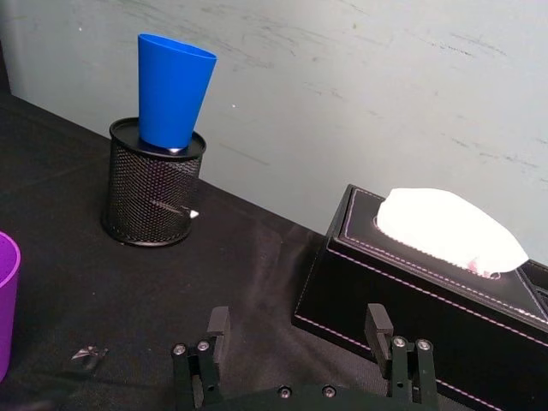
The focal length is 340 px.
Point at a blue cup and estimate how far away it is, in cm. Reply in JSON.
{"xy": [175, 68], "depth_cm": 25.2}
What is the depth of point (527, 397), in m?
0.247
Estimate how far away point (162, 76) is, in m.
0.255
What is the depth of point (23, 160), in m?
0.376
